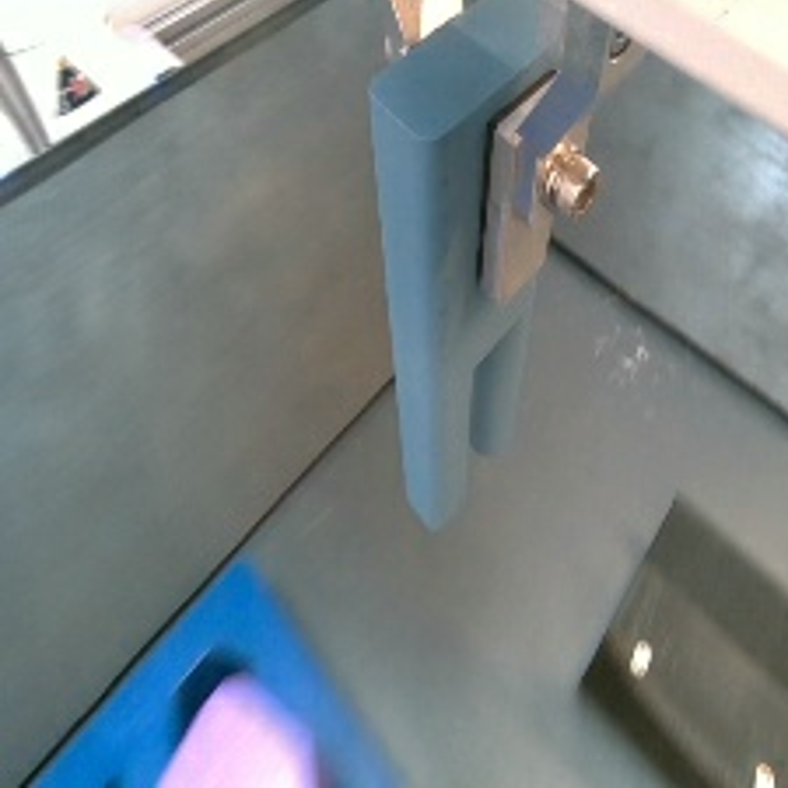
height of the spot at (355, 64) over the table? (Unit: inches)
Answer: roughly 5.5 inches
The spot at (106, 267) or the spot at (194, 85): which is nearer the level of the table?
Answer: the spot at (106, 267)
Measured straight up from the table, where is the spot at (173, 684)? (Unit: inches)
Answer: roughly 1.9 inches
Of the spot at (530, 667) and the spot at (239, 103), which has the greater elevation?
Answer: the spot at (239, 103)
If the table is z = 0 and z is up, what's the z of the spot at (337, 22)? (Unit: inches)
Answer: roughly 6.3 inches
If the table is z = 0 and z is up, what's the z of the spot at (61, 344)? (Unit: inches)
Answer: roughly 4.6 inches
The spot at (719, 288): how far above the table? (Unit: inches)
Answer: roughly 1.5 inches
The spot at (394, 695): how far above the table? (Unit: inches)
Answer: roughly 0.0 inches
